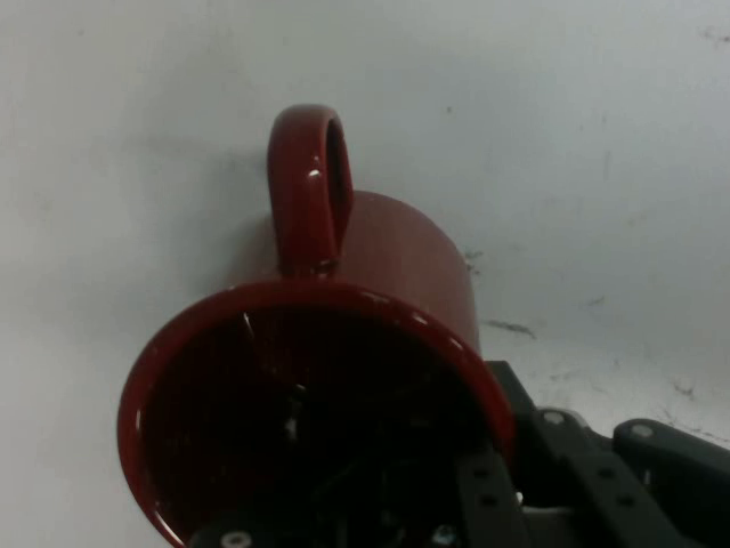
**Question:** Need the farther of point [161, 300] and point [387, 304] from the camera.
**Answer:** point [161, 300]

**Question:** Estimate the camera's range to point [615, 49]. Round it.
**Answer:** 21 centimeters

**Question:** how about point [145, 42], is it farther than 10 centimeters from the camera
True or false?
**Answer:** true

